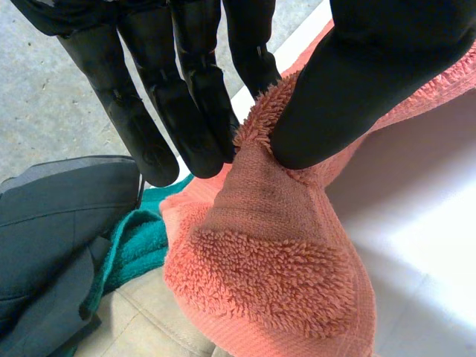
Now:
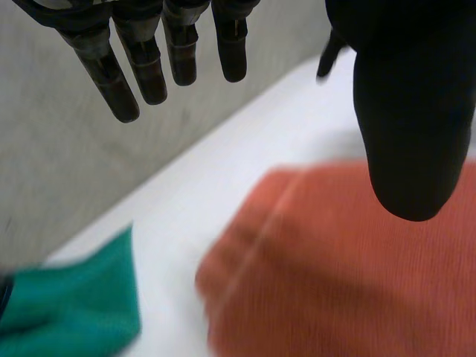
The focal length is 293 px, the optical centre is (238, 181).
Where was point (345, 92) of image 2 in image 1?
out of view
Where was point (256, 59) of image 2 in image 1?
out of view
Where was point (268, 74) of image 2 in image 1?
out of view
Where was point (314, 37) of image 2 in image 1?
out of view
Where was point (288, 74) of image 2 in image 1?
out of view
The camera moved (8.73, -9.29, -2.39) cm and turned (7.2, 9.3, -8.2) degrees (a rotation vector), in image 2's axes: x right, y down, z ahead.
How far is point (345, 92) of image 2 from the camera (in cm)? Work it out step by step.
Same point in image 1: out of view, so can't triangulate
Depth by eye ≈ 53.5 cm
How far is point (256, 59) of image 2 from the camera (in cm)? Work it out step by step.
Same point in image 1: out of view, so can't triangulate
Depth by eye ≈ 82.1 cm
